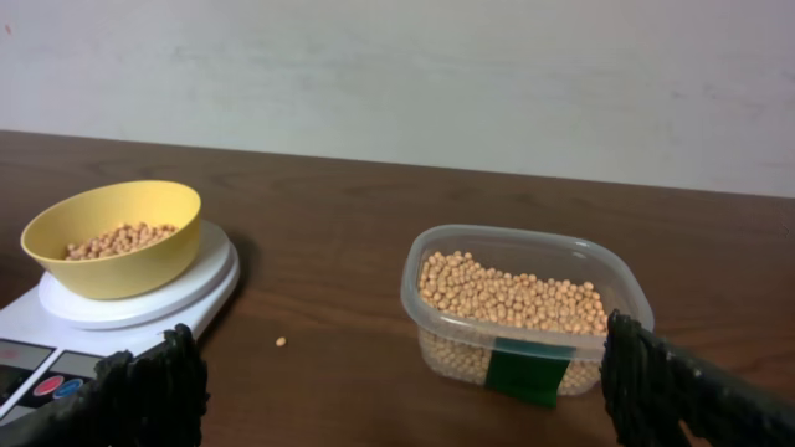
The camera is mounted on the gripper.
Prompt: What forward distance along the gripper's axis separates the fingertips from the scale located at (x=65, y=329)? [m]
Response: ~0.157 m

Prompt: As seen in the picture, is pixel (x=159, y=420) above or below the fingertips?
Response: below

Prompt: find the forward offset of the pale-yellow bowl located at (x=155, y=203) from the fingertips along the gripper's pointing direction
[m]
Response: ~0.258 m

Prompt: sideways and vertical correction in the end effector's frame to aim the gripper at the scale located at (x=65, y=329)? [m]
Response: 0.239 m to the left / 0.121 m down

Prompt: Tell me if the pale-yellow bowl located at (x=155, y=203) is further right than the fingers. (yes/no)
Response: no

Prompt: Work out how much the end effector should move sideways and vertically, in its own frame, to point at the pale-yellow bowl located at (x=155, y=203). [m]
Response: 0.213 m to the left / 0.062 m down

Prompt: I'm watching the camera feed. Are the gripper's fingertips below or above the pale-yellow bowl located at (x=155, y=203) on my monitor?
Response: below

